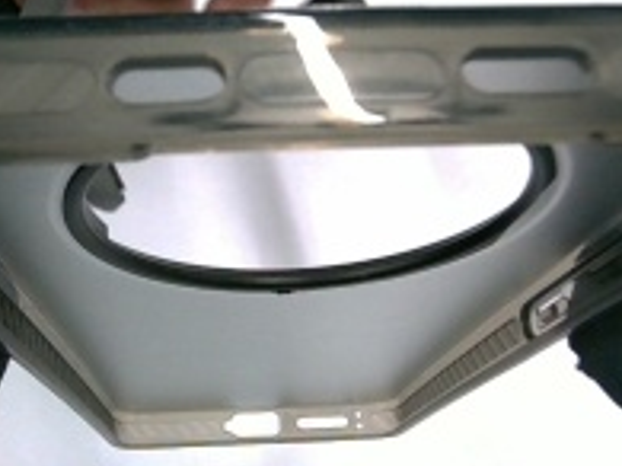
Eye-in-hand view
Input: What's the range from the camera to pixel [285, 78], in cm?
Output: About 4.6 centimetres.
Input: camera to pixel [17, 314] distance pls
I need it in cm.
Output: Roughly 8.0 centimetres.
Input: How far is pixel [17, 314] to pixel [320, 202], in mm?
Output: I'd say 241 millimetres.
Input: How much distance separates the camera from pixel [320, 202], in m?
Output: Pixel [320, 202] sits about 0.317 metres away.
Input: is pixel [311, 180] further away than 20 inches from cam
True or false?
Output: False
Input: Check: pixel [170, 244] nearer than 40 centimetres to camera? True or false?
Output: True
